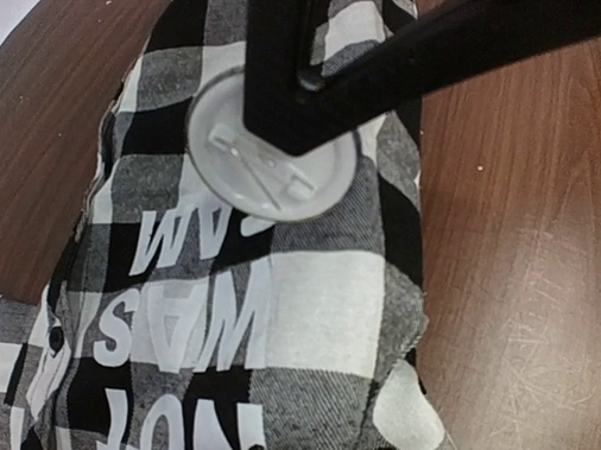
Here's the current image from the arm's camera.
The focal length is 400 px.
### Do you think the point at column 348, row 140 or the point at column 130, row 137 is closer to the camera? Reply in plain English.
Of the point at column 348, row 140 and the point at column 130, row 137, the camera is closer to the point at column 348, row 140.

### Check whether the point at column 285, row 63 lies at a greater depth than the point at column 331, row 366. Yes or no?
no

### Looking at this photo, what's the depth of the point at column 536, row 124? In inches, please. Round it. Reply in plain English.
Measured from the camera, the point at column 536, row 124 is 9 inches away.

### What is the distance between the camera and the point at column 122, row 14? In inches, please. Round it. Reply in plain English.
In this image, the depth of the point at column 122, row 14 is roughly 13 inches.

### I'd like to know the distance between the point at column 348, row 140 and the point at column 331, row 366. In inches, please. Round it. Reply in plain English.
A straight line from the point at column 348, row 140 to the point at column 331, row 366 would be 2 inches long.

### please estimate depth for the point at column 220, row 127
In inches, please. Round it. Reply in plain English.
Seen from the camera, the point at column 220, row 127 lies at a depth of 4 inches.

